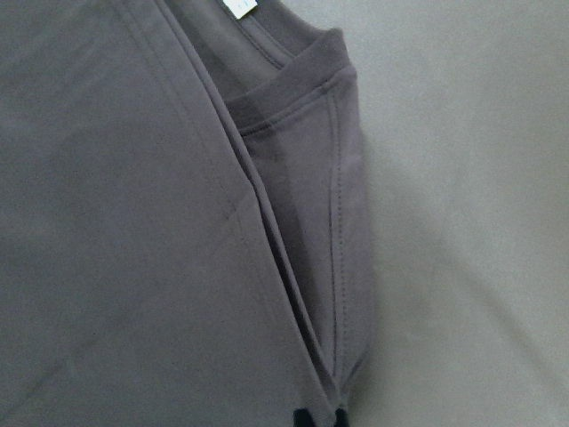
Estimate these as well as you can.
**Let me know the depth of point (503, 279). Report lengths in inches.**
7.3

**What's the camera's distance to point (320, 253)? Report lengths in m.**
0.191

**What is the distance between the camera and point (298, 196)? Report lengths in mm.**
198

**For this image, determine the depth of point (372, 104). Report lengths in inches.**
7.8

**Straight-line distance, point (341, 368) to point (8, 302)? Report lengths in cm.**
17.9

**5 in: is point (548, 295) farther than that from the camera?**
Yep

